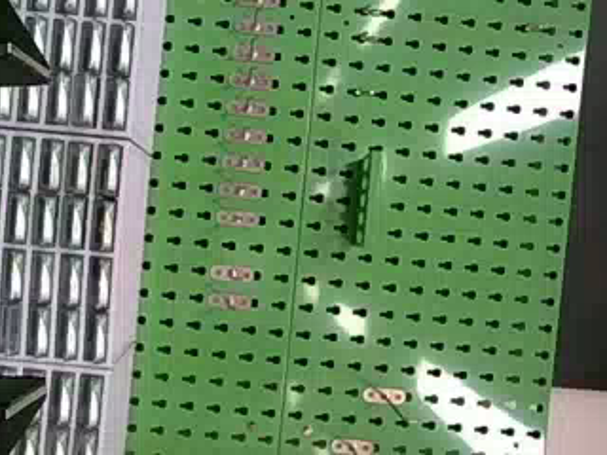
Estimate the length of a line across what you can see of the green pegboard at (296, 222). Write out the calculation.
Real span: about 76.5 cm
Endpoints: (150, 210), (564, 244)
Apparent span = sqrt((564 - 150)^2 + (244 - 210)^2) = 415 px
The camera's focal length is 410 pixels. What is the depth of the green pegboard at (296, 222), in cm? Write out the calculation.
Distance from the camera = focal length * real span / apparent span = 410 * 76.5 / 415 = 75.6 cm
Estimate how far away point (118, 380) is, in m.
0.65
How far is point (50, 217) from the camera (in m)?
0.58
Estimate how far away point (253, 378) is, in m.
0.75
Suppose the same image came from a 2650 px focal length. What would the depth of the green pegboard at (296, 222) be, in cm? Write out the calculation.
Distance from the camera = focal length * real span / apparent span = 2650 * 76.5 / 415 = 488.5 cm
